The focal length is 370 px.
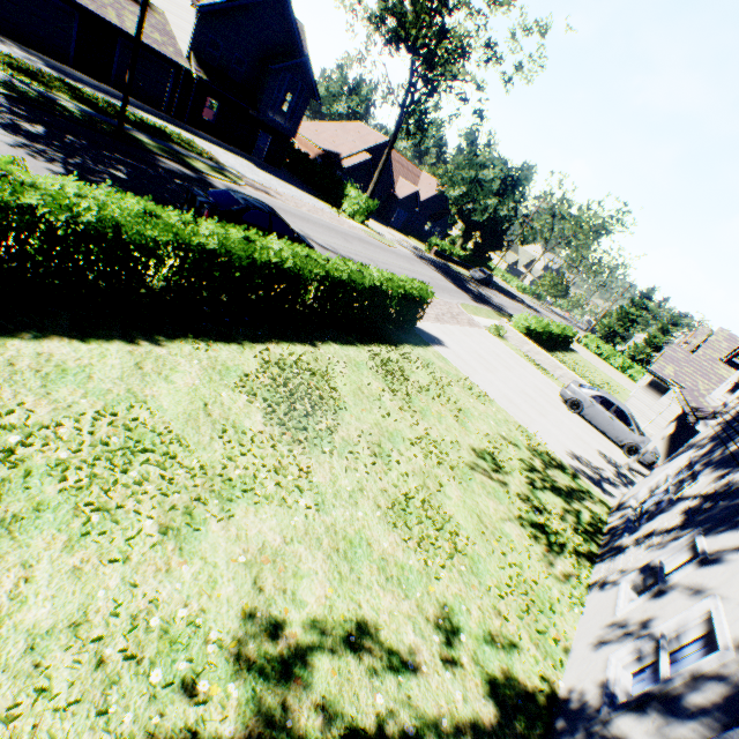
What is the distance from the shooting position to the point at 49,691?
2885 mm

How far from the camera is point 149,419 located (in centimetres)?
536

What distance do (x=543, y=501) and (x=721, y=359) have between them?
11.4 m

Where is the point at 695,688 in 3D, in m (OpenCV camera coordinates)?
(3.02, 2.96, 3.43)

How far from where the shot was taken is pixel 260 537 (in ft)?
15.7

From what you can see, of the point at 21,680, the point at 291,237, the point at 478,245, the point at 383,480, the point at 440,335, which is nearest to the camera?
the point at 21,680

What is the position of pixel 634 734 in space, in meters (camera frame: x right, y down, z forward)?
(2.55, 3.51, 3.55)

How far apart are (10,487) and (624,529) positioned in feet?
36.3

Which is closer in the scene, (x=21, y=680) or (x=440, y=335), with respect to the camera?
(x=21, y=680)

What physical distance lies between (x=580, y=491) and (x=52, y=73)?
101ft

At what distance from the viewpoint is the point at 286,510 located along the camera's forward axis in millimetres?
5309

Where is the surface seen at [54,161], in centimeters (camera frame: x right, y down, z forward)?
(-920, -609, 1080)

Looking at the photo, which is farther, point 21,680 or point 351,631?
point 351,631

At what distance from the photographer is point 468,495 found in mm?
7934

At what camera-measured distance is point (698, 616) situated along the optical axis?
429cm

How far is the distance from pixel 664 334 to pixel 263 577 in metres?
72.6

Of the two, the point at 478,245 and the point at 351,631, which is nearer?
the point at 351,631

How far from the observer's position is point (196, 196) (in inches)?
438

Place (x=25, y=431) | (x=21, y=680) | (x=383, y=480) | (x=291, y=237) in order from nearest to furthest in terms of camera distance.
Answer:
(x=21, y=680), (x=25, y=431), (x=383, y=480), (x=291, y=237)

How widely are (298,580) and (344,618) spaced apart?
72 cm

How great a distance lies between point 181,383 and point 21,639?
379 centimetres

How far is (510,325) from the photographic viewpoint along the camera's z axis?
25844 millimetres

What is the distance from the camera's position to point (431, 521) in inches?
264
